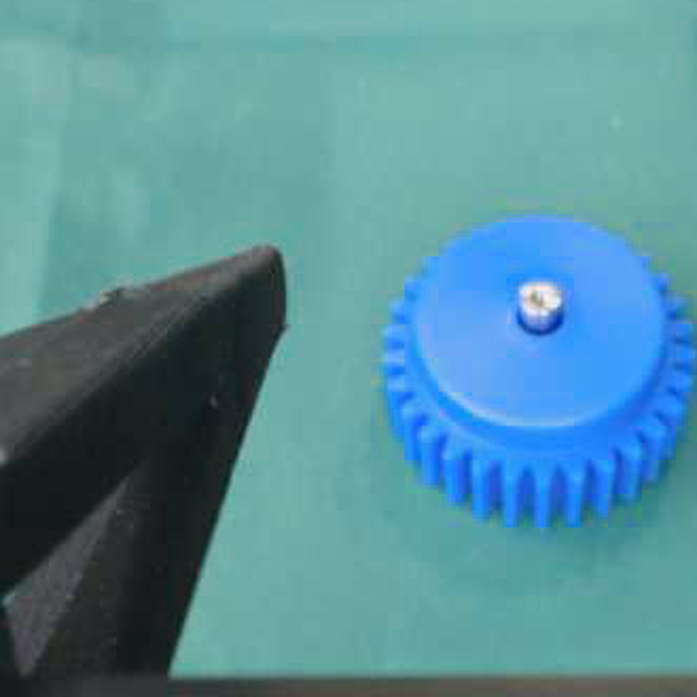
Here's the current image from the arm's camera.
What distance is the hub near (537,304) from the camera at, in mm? Roughly 377 millimeters
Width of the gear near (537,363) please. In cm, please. Roughly 8.8 centimeters
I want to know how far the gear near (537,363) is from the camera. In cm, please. Roughly 37.4 centimeters
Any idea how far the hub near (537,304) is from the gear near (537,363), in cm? Roughly 1.6 centimeters
